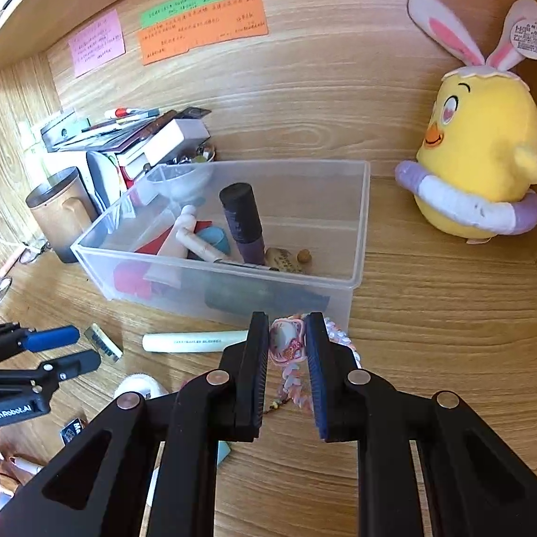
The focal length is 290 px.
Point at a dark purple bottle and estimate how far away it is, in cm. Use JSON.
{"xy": [237, 198], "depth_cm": 21.0}
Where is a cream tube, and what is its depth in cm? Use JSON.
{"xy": [212, 340], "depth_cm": 21.0}
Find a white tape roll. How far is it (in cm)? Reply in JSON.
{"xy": [138, 383], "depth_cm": 17.4}
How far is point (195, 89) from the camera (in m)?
0.368
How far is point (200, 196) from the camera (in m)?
0.351
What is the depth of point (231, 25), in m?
0.292
